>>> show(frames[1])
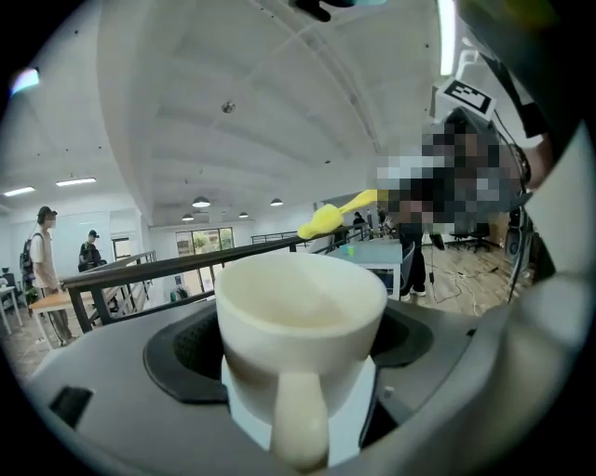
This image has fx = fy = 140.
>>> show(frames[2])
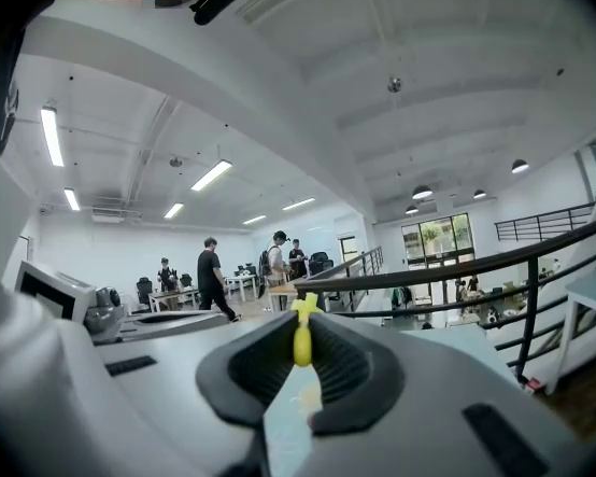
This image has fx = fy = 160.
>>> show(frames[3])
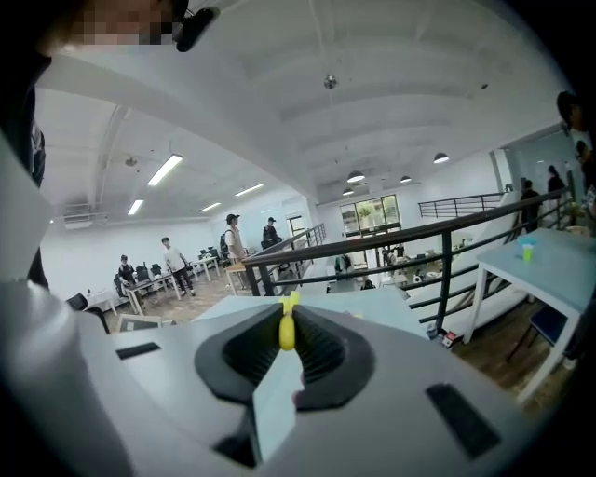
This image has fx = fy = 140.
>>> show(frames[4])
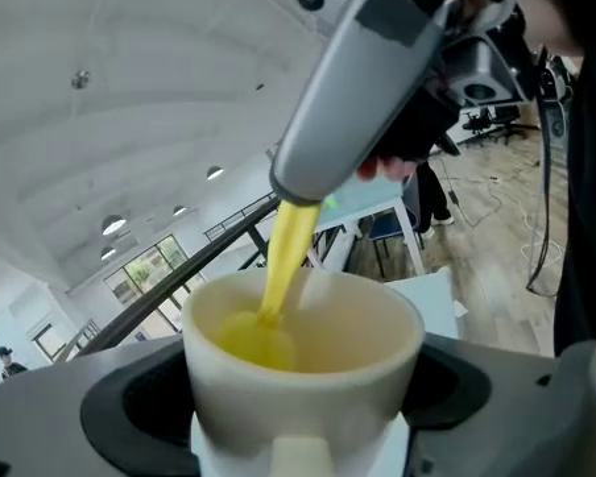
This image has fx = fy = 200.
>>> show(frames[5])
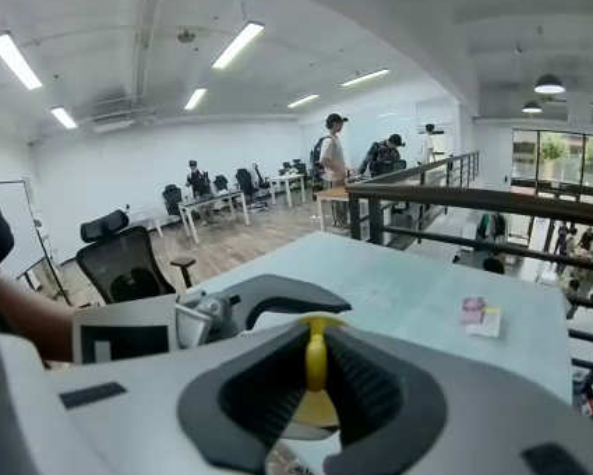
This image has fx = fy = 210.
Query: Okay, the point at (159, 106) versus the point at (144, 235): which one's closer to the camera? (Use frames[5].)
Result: point at (144, 235)
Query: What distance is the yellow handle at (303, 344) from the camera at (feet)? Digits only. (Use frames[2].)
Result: 0.3
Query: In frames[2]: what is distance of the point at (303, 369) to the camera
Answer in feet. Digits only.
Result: 1.8
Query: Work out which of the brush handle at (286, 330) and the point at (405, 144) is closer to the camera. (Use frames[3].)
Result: brush handle at (286, 330)
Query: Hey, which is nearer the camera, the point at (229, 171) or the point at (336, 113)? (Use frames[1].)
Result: point at (336, 113)
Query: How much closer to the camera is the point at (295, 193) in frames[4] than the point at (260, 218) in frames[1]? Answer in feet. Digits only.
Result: 23.8
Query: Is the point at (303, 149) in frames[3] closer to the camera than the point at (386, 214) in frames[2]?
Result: Yes.
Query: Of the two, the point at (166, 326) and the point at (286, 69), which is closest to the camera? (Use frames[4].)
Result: point at (286, 69)
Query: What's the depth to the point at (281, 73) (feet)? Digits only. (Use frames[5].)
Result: 14.2
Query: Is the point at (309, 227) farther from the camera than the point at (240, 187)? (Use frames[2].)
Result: Yes.
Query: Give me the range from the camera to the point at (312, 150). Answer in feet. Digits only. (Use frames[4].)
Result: 0.2
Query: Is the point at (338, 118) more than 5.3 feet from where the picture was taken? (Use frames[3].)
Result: Yes.
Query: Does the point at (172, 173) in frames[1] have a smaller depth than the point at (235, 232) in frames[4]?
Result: No.
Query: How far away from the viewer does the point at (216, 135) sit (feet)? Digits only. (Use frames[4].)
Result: 17.5
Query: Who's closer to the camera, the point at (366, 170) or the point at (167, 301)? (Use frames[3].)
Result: point at (167, 301)
